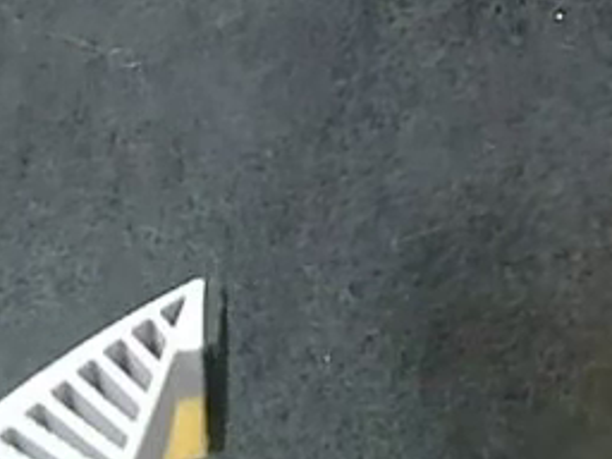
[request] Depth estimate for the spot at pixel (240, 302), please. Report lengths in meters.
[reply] About 0.164 m
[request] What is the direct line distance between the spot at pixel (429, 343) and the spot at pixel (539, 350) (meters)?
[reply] About 0.015 m
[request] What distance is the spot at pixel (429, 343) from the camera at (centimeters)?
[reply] About 15.6 cm
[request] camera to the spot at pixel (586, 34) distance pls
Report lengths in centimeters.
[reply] About 15.5 cm
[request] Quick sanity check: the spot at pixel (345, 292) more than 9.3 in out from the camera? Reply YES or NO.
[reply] NO
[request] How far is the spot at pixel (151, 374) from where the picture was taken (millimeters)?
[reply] About 112 mm
